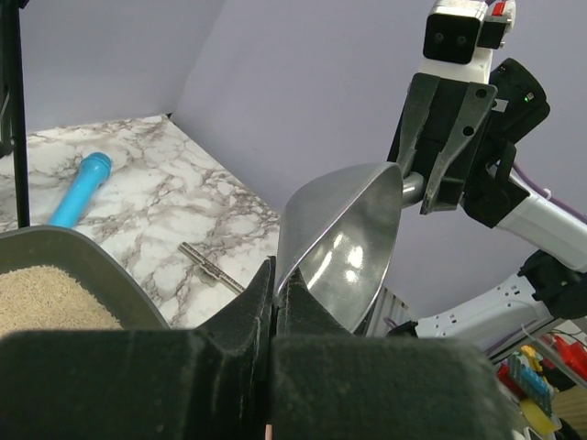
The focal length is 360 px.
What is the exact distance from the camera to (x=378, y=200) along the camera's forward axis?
0.663ft

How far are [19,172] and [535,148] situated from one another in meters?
0.873

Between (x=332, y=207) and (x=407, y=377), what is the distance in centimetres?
10.2

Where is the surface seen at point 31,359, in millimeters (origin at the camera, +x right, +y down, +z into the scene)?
(-24, 12, 33)

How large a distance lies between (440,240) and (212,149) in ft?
2.120

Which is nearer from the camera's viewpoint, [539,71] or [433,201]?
[433,201]

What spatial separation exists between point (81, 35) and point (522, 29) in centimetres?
78.6

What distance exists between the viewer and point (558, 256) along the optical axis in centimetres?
47.8

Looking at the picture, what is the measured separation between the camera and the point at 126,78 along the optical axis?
0.755m

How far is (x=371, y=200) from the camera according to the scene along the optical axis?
0.200 meters

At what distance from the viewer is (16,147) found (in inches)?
16.27

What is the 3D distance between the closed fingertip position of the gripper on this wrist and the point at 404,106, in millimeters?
207

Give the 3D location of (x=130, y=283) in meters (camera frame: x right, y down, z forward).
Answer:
(-0.221, 0.079, 0.477)

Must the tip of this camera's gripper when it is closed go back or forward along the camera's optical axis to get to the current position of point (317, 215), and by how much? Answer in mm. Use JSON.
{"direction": "back", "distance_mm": 19}

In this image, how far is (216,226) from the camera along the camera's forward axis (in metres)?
0.757

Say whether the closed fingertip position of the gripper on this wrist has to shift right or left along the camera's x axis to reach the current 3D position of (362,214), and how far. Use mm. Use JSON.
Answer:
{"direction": "right", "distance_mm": 44}

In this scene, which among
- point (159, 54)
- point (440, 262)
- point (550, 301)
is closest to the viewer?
point (550, 301)

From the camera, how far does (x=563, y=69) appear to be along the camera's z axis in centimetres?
65.7

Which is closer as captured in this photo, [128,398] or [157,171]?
[128,398]

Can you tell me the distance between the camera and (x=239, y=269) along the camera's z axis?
70.6 cm

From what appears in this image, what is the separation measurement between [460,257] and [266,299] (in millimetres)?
861

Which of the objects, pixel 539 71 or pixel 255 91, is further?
pixel 255 91

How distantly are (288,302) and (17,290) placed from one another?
19.27 inches

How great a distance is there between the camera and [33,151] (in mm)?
616

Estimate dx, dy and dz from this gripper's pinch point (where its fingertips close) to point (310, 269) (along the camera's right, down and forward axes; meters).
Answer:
(0.013, 0.003, 0.025)

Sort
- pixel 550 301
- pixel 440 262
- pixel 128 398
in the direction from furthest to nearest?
pixel 440 262 → pixel 550 301 → pixel 128 398

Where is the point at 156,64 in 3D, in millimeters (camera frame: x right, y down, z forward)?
(-316, -362, 806)
